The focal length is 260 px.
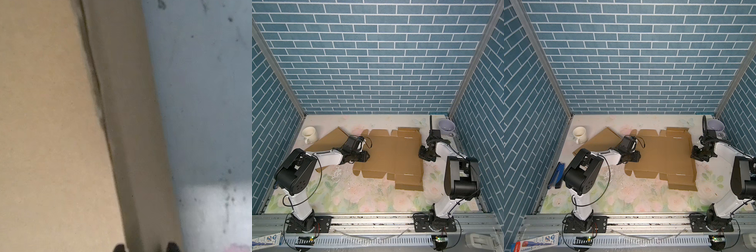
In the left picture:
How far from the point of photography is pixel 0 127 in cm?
14.4

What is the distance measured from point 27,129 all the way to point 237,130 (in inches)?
3.99

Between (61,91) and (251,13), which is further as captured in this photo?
(61,91)

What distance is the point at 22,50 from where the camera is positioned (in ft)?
0.41

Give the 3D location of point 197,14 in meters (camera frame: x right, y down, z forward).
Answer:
(0.028, -0.040, 0.097)

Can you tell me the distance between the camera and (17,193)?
0.15 meters

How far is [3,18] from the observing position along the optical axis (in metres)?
0.13

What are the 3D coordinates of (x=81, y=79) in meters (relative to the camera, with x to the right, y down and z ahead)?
(-0.019, -0.020, 0.119)

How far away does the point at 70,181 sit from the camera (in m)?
0.14

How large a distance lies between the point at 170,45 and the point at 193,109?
0.03 meters

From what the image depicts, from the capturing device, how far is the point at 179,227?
12.0 centimetres

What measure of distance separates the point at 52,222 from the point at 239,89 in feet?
0.38

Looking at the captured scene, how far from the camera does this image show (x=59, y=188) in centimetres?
14.0

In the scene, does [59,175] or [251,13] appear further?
[59,175]

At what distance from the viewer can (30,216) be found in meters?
0.15

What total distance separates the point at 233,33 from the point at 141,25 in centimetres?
3.6

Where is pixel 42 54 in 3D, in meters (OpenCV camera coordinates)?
(-0.039, -0.031, 0.123)

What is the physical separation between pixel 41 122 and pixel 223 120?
0.09m

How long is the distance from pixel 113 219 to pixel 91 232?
0.62 inches

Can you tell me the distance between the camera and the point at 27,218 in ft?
0.51

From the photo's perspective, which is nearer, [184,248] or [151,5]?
[151,5]
